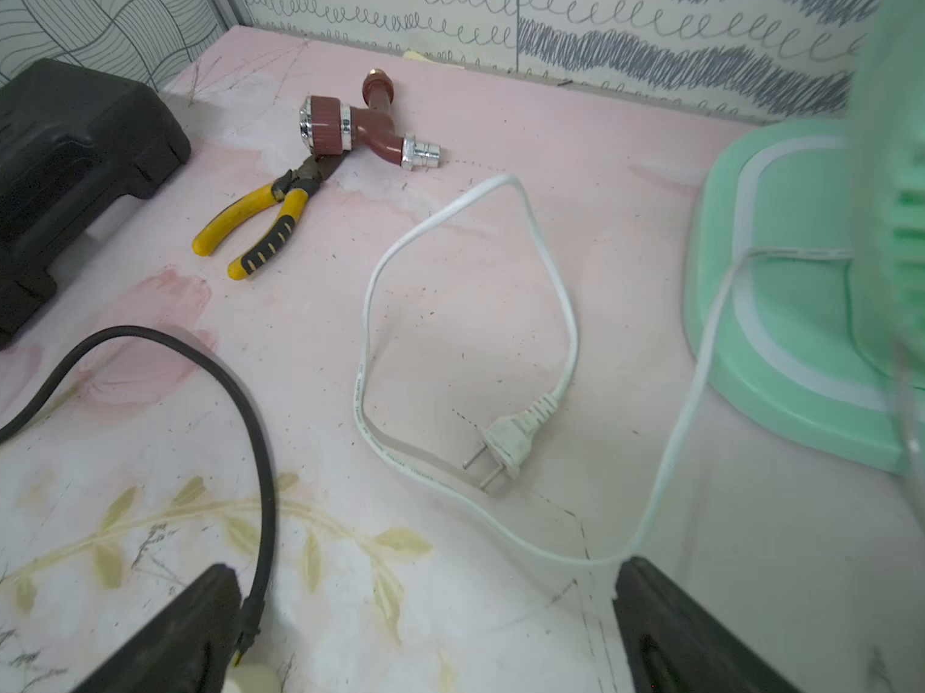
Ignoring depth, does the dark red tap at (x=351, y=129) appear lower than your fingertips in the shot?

no

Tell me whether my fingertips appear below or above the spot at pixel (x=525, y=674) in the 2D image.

above

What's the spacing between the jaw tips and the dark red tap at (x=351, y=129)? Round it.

12 in

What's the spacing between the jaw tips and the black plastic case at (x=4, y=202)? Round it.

16 in

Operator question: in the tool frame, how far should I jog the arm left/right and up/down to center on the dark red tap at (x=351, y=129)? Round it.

2 in left / 4 in up

